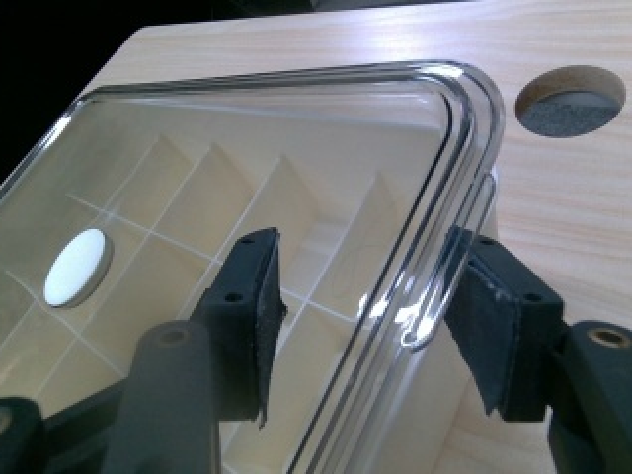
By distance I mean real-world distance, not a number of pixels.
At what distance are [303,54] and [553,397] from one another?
334 mm

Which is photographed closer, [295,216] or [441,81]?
[441,81]

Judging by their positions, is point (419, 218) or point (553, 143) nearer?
point (419, 218)

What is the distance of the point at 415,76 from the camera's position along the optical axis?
0.124 m

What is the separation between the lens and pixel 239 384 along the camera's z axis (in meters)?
0.075

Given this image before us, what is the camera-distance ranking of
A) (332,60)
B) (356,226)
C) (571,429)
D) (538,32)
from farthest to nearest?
(332,60) > (538,32) > (356,226) > (571,429)

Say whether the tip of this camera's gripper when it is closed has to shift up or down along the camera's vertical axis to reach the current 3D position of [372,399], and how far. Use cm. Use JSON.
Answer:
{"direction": "down", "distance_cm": 2.6}

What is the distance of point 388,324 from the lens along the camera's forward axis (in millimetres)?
90

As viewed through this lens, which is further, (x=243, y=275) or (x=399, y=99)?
(x=399, y=99)

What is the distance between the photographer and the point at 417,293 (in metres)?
0.091

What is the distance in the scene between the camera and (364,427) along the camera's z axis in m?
0.084

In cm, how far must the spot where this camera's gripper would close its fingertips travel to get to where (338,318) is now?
5.7

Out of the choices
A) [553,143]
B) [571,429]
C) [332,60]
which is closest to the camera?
[571,429]

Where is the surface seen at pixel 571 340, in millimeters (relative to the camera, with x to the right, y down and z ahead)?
(41, 17, 68)

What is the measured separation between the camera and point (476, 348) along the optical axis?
0.284 ft

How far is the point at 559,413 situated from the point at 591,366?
0.014 metres

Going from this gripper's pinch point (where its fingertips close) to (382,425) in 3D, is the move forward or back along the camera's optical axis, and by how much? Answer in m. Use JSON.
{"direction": "back", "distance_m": 0.028}

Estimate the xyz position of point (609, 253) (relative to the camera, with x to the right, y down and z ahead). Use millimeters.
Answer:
(121, 7, 173)

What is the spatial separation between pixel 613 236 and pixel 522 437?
0.298ft

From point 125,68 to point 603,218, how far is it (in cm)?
52.7

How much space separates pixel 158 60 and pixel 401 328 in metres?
0.491

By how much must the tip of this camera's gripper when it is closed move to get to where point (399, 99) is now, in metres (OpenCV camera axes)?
(0.015, -0.050, 0.023)

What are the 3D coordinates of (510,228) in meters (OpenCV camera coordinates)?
(0.091, -0.004, 0.198)

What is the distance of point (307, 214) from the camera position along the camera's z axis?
23.8 cm

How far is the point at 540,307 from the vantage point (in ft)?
0.231

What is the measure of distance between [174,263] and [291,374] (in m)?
0.105

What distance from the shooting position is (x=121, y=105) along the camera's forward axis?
278 mm
